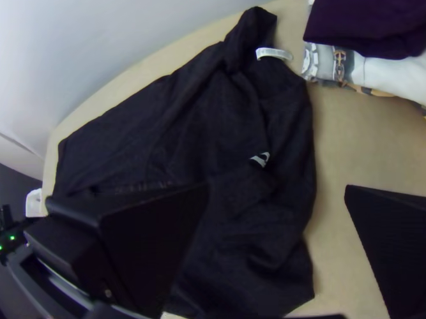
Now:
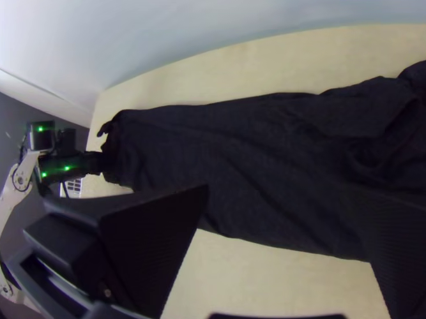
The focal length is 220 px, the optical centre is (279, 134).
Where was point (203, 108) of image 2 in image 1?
[115, 108]
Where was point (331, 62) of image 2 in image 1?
[187, 54]
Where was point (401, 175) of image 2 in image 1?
[216, 93]
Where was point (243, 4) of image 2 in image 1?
[138, 34]
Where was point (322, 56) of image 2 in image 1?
[182, 53]
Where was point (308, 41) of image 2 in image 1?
[176, 47]
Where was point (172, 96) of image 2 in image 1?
[99, 110]
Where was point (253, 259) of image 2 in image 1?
hidden
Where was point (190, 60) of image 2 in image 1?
[110, 83]
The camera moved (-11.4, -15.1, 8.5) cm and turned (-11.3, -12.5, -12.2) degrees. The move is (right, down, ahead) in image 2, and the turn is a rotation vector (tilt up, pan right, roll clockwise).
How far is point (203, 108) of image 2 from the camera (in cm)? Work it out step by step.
In image 1: (115, 108)
Lens distortion: too large to triangulate
Estimated depth ≈ 30.6 cm
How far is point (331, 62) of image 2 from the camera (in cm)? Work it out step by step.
In image 1: (187, 54)
Lens distortion: too large to triangulate
Estimated depth ≈ 25.8 cm
